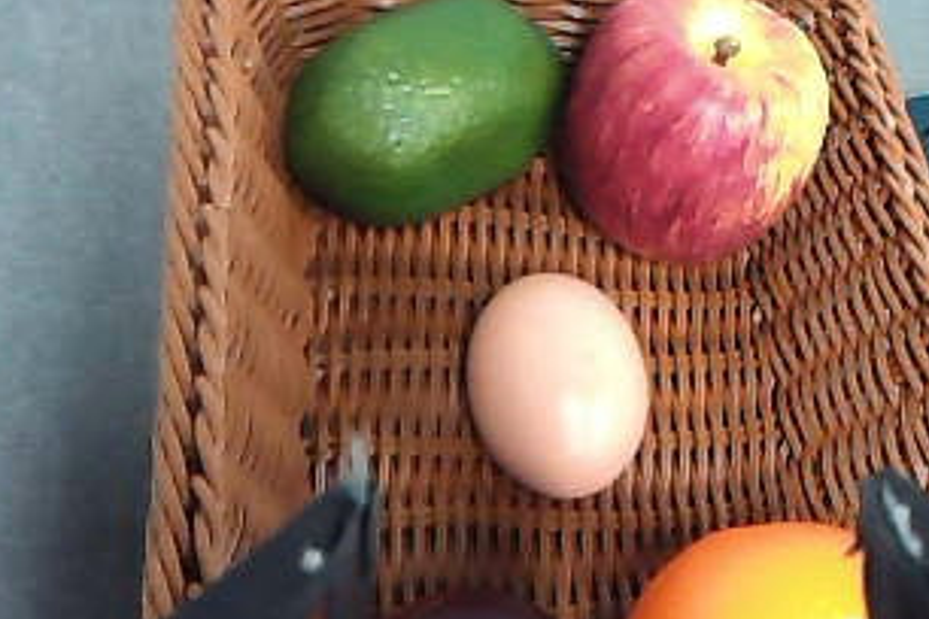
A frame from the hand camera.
Which of these is tinier in real life, the egg seen at (557, 383) or the apple seen at (693, 113)?
the egg
Picture-wise, does getting the apple seen at (693, 113) to the egg seen at (557, 383) require moving it down or up?
down
